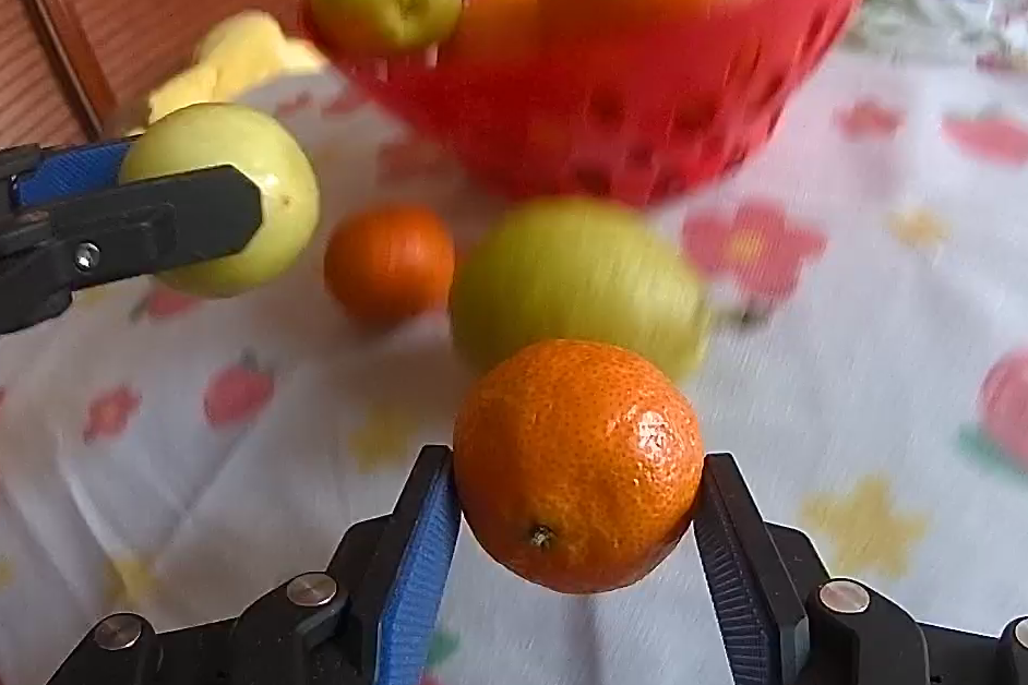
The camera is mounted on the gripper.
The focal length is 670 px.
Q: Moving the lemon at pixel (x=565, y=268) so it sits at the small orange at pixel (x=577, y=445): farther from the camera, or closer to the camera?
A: closer
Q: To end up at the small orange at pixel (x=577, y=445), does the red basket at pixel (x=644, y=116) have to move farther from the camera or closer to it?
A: closer
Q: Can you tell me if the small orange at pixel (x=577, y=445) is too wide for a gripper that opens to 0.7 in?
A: yes
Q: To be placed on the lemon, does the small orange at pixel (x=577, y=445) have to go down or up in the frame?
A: up
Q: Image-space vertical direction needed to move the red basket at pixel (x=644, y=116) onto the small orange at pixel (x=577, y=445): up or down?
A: down
